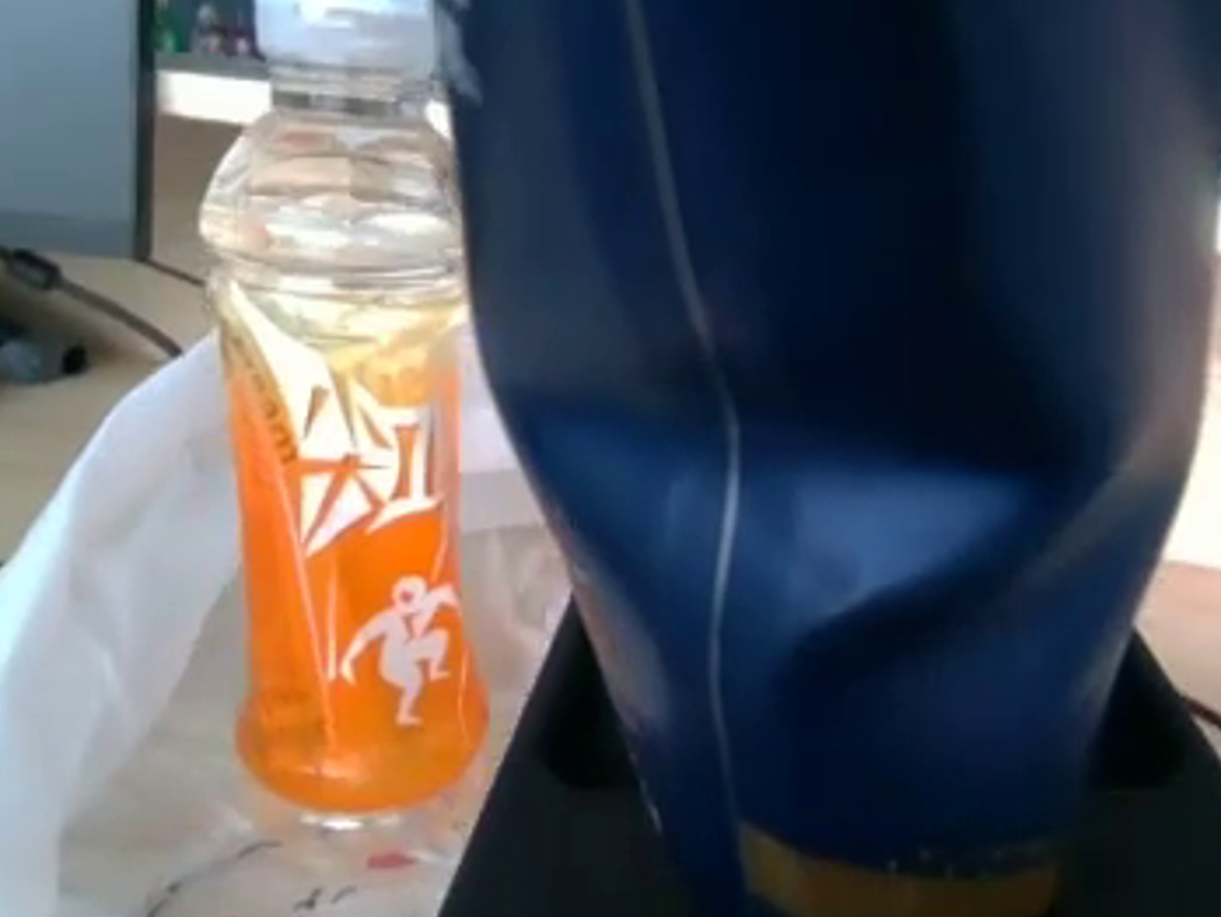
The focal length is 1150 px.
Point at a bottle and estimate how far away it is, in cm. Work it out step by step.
Pixel: (327, 222)
Opposite edges: (226, 376), (449, 360)
Span in pixels = √((449 - 226)² + (376 - 360)²) = 224 px
Real span ≈ 5.1 cm
Depth = focal length · real span / span in pixels = 1150 · 5.1 / 224 = 26.2 cm
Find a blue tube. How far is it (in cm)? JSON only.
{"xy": [848, 309], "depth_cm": 4.7}
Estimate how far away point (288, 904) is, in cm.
29.4
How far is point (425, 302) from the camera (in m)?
0.263
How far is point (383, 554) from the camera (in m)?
0.283
